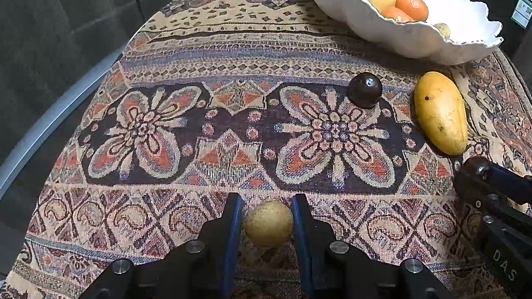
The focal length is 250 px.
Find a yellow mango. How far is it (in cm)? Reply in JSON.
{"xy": [440, 112], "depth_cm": 15.6}
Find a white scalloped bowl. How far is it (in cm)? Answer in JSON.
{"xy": [427, 39], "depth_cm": 16.8}
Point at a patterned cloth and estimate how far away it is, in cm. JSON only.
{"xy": [225, 95], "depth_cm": 20.2}
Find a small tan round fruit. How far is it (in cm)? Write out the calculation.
Pixel: (268, 223)
Opposite edges: (250, 240), (289, 209)
Apparent size = √((289 − 250)² + (240 − 209)²) = 50 px
Actual size ≈ 2.3 cm
Depth = focal length × actual size ÷ apparent size = 250 × 2.3 ÷ 50 = 11.5 cm
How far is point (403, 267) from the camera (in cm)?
6.2
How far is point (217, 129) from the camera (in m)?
0.180
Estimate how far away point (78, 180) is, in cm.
15.6
